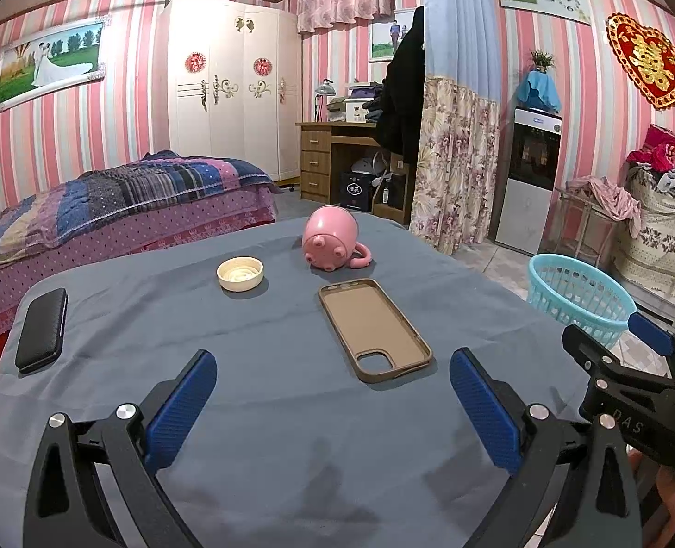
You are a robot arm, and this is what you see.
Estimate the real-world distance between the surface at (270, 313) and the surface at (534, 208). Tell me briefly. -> Somewhere around 197.7 centimeters.
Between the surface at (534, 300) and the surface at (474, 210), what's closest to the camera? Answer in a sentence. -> That's the surface at (534, 300).
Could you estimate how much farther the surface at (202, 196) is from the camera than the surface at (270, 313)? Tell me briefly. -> About 76.8 centimeters further away.
